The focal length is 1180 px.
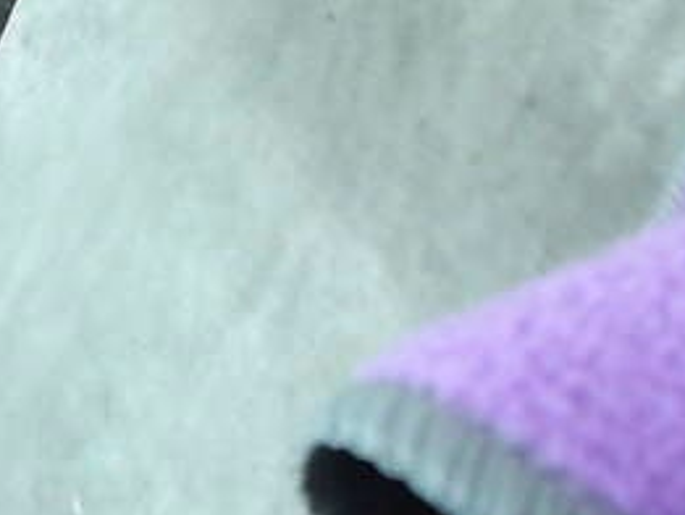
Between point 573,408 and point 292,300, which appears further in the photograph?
point 292,300

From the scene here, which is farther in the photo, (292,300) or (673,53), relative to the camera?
(292,300)

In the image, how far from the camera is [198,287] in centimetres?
37.1

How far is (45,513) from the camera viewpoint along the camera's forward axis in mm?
422

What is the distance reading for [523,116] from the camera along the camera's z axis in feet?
0.837

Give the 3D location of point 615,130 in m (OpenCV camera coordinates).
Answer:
(0.053, -0.025, 0.229)

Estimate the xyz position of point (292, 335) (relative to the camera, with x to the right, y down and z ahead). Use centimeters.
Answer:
(-1.3, 2.0, 31.5)

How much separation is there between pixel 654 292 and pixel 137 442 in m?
0.306

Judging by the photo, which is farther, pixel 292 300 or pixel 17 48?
pixel 17 48

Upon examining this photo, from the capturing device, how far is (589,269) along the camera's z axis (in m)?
0.093

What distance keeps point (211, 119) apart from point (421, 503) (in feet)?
1.038

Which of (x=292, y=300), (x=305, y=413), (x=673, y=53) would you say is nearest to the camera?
(x=673, y=53)

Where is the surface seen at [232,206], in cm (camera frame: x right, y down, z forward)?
(-3.2, -1.5, 36.6)

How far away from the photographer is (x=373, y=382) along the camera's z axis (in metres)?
0.086

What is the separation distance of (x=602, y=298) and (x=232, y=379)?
254mm

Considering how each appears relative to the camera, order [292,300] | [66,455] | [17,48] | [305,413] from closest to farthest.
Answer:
[305,413], [292,300], [66,455], [17,48]

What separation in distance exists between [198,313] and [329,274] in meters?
0.071

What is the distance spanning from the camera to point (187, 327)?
37.0 centimetres

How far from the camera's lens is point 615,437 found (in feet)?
0.261

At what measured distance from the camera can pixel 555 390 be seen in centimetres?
8.1

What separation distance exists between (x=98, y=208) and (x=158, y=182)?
0.172ft

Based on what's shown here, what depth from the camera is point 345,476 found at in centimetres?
9.2

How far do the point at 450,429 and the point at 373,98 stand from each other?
238 mm
